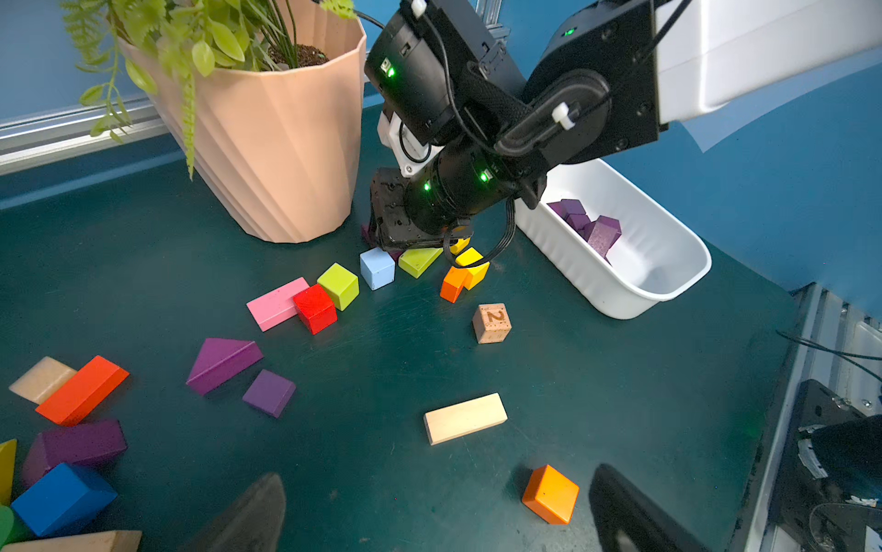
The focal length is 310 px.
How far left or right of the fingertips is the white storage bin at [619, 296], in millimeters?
Right 211 mm
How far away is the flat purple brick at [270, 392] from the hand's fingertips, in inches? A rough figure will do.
~9 in
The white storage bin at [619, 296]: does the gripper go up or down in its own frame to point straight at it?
Down
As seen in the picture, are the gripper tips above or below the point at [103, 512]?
Above
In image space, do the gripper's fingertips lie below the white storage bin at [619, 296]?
Yes
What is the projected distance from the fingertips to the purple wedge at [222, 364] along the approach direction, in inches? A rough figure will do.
~6 in
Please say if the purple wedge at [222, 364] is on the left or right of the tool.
Left
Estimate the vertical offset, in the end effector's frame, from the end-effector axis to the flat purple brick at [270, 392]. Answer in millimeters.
Down 97 mm
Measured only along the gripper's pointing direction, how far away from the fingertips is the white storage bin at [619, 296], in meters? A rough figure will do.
~0.25 m
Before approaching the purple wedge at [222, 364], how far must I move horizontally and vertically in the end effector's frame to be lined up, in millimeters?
Left 180 mm, down 75 mm
